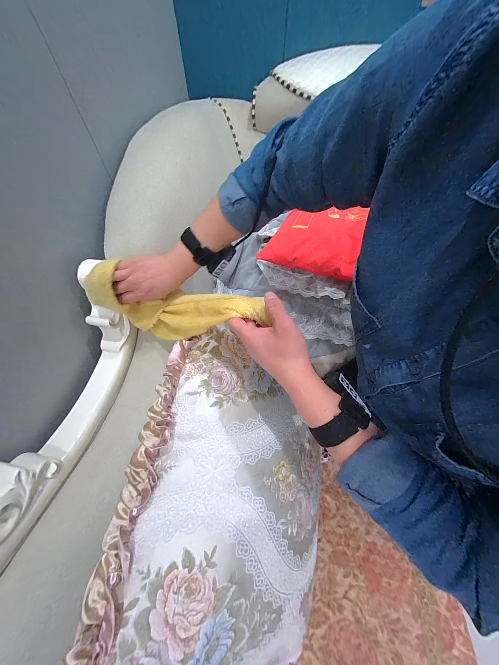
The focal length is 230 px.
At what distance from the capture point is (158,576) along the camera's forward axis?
297mm

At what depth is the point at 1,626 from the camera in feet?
0.919

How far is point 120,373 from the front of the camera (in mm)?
493

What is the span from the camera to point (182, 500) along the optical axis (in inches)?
13.14

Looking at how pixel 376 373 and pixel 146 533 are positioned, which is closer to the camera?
pixel 376 373

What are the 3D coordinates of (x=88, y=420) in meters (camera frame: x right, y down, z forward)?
(-0.316, 0.173, 0.443)

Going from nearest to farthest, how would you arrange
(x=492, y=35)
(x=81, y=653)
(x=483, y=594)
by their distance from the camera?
1. (x=492, y=35)
2. (x=483, y=594)
3. (x=81, y=653)

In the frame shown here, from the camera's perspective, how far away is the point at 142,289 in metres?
0.409

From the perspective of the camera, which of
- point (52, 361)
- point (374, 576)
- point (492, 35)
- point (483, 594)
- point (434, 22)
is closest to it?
point (492, 35)

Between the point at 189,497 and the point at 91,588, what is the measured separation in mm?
149

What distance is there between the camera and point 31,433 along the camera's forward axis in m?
0.395

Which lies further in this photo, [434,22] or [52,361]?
[52,361]

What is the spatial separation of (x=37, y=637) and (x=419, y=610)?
2.413 ft

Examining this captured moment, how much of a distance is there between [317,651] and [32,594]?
1.862ft

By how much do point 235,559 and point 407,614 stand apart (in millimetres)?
515

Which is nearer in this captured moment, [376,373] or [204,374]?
[376,373]

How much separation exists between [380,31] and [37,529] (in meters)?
1.322

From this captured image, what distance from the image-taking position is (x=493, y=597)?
0.537ft

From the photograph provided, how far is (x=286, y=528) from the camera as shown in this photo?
1.238ft

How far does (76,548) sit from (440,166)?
62.5 centimetres

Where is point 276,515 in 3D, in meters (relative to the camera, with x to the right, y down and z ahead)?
(0.045, 0.301, 0.372)

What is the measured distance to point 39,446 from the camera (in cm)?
39.5

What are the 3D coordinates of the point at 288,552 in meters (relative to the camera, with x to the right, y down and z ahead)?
(0.064, 0.363, 0.373)
